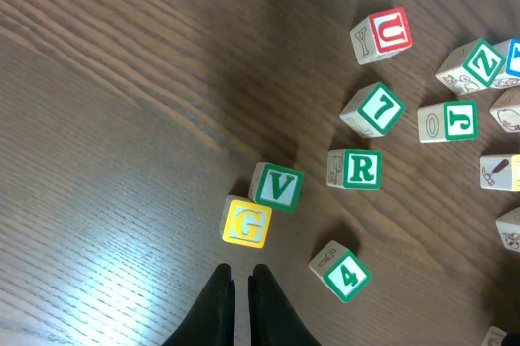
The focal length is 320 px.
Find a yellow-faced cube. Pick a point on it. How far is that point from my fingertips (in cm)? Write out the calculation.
Where the fingertips would meet: pixel (235, 281), depth: about 9.5 cm
Yellow-faced cube: pixel (247, 216), depth: about 22.9 cm
Forward = object depth - fingertip depth = 22.9 - 9.5 = 13.4 cm
Right of the fingertips: about 0.7 cm
Down from the fingertips: about 0.1 cm
Straight-line distance = sqrt(forward^2 + right^2 + down^2) = sqrt(13.4^2 + 0.7^2 + 0.1^2) = 13.4 cm
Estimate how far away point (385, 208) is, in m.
0.277
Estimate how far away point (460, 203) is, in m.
0.287
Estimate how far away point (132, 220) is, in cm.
24.9
